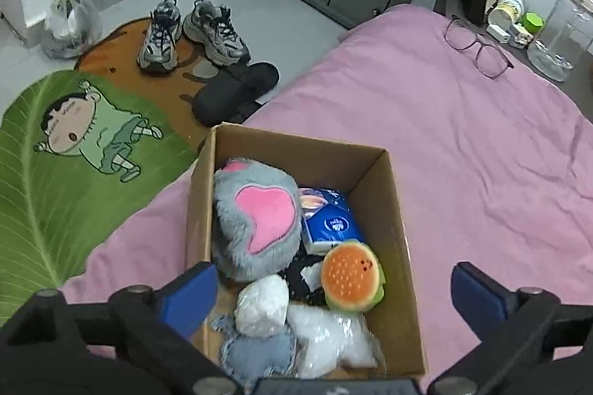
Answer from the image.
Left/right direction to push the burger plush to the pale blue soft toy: left.
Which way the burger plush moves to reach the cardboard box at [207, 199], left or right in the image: left.
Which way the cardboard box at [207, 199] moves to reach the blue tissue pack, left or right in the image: right.
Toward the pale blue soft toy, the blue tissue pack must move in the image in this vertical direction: down.
